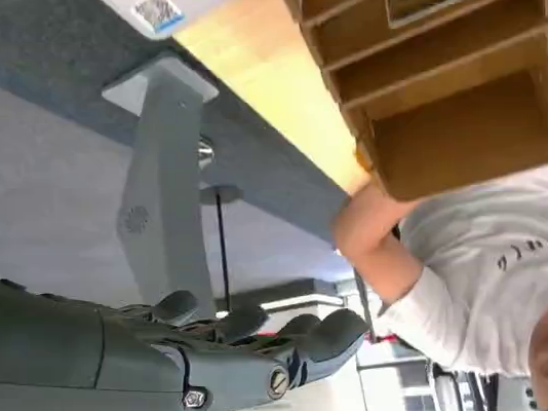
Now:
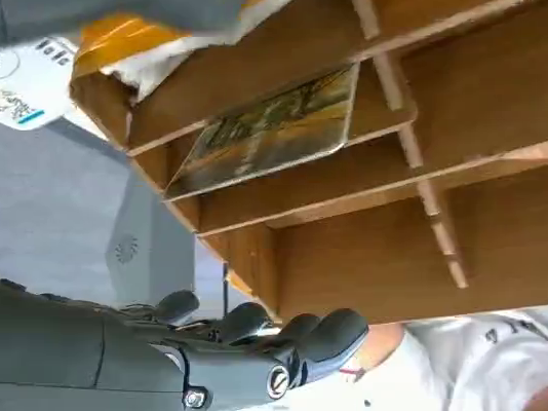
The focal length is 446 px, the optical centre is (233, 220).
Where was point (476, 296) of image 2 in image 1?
out of view
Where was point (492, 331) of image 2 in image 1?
[502, 258]
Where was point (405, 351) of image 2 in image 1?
[424, 287]
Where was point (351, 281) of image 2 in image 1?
[454, 151]
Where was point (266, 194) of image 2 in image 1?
[404, 63]
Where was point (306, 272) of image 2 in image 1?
[409, 152]
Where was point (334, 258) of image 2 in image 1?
[434, 136]
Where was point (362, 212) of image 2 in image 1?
[457, 95]
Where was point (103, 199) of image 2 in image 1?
[95, 181]
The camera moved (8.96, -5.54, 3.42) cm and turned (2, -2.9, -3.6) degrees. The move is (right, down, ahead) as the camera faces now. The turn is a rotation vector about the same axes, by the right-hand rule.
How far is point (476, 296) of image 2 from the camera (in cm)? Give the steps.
Match in image 1: out of view, so can't triangulate
Depth ~ 19.8 cm
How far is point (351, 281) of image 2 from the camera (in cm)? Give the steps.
Match in image 1: (454, 151)
Lens distortion: small
Corrected for the turn = (454, 151) rotated by (-2, 2.9, 3.6) degrees = (485, 180)
Disparity in x = 485 - 351 = 134 px
Pixels from centre = 485 - 233 = 252 px
Depth = (focal length * move right - pixels from centre * move ahead) / disparity = (446 * 8.96 - 252 * 3.42) / 134 = (3996.16 - 861.84) / 134 = 3134.32 / 134 = 23.4 cm
